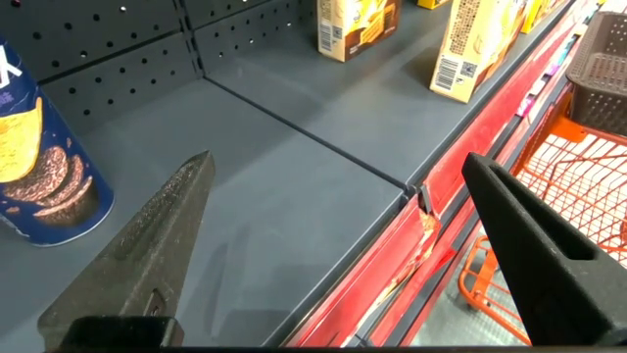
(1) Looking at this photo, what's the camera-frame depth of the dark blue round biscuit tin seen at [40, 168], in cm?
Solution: 20 centimeters
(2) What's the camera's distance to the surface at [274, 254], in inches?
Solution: 9 inches
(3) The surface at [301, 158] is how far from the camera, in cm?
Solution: 30 centimeters
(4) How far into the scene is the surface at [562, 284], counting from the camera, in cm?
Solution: 7 centimeters
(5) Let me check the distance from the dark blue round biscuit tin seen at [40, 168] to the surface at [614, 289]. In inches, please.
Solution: 11 inches
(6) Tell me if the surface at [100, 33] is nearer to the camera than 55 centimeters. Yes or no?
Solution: yes
